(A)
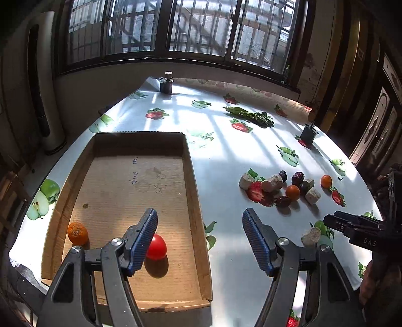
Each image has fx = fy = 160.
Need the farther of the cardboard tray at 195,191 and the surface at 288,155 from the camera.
The surface at 288,155
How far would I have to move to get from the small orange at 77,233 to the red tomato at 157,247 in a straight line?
110 millimeters
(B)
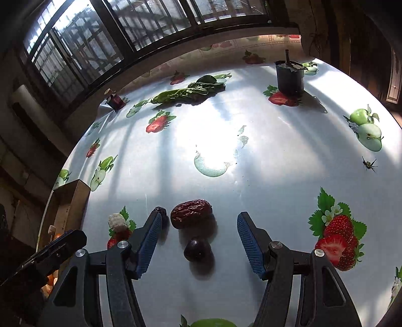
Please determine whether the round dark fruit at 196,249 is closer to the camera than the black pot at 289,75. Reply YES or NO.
YES
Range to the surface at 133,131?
344 millimeters
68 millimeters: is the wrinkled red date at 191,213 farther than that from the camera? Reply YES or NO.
YES
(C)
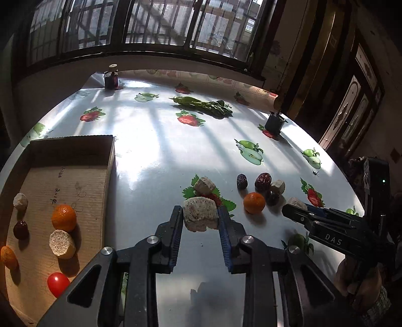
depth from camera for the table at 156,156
259 millimeters
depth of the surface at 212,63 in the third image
1045 millimeters
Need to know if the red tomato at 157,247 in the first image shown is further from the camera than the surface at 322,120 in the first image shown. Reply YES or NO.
NO
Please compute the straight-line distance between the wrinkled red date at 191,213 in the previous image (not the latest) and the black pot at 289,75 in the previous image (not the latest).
280 millimeters
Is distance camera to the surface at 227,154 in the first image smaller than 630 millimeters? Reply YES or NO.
YES
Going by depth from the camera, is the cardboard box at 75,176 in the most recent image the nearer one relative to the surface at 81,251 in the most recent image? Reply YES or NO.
NO
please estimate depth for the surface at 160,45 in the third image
952 millimeters
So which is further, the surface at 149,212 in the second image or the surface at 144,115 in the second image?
The surface at 144,115 in the second image
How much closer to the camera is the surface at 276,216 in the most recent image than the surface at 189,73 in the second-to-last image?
226 millimeters
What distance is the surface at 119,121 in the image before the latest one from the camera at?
431 millimeters
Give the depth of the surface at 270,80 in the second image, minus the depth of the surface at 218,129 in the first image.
-136 millimeters
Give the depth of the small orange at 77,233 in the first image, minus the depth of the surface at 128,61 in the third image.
-749 millimeters
